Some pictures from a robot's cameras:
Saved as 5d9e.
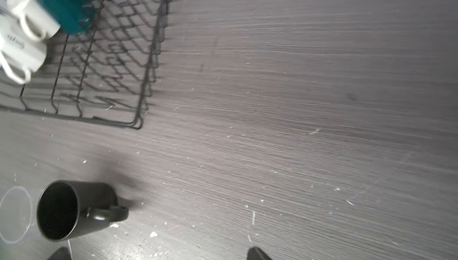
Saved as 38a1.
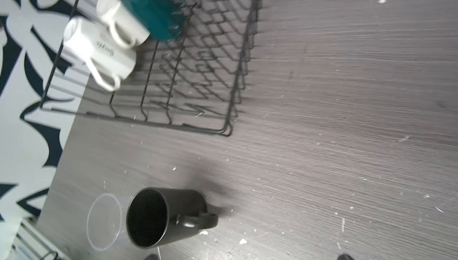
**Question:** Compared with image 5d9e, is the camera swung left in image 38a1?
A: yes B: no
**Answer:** A

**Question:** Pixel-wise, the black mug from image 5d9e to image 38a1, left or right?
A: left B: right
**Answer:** B

